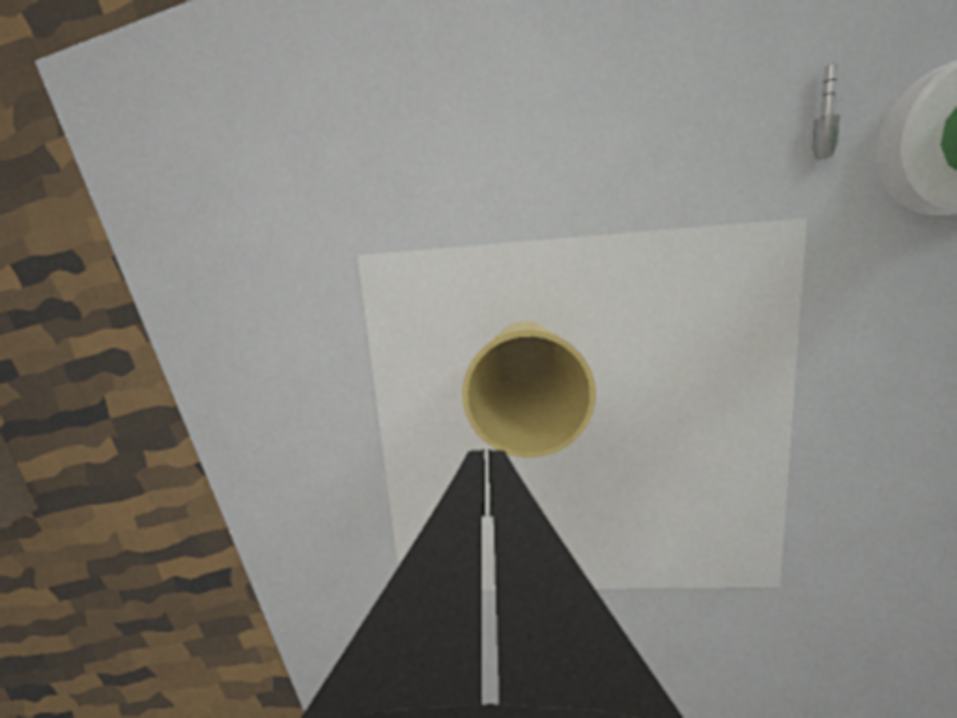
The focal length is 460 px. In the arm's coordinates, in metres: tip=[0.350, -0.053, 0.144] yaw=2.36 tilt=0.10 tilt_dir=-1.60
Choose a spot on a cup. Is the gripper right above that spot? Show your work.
Cup: at (528, 391)
Spot straight below the gripper: (503, 340)
Offset right in the image ≈ 0.018 m
Offset up in the image ≈ -0.033 m
Image right, in the arm's axes = (cos(yaw), sin(yaw)) = (cos(2.36), sin(2.36)) = (-0.710, 0.704)
Image up, in the arm's axes = (-sin(yaw), cos(yaw)) = (-0.704, -0.710)
Move = offset right × image right + offset up × image up = 0.018 × (-0.710, 0.704) + (-0.033) × (-0.704, -0.710) = (0.010, 0.036) m
Goal = tip + move = (0.350, -0.053) + (0.010, 0.036) = (0.360, -0.017) m
Distance to move = √(0.010² + 0.036²) = 0.037 m
Lined up (within 0.02 m)? 0.037 ≥ 0.02, so no
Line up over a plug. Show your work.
Plug: at (827, 118)
Spot straight below the gripper: (503, 340)
Offset right in the image ≈ 0.199 m
Offset up in the image ≈ 0.137 m
Image right, in the arm's axes = (cos(yaw), sin(yaw)) = (cos(2.36), sin(2.36)) = (-0.710, 0.704)
Image up, in the arm's axes = (-sin(yaw), cos(yaw)) = (-0.704, -0.710)
Move = offset right × image right + offset up × image up = 0.199 × (-0.710, 0.704) + 0.137 × (-0.704, -0.710) = (-0.238, 0.043) m
Goal = tip + move = (0.350, -0.053) + (-0.238, 0.043) = (0.112, -0.010) m
Distance to move = √((-0.238)² + 0.043²) = 0.242 m
Lined up before moving (within 0.02 m)? 0.242 ≥ 0.02, so no
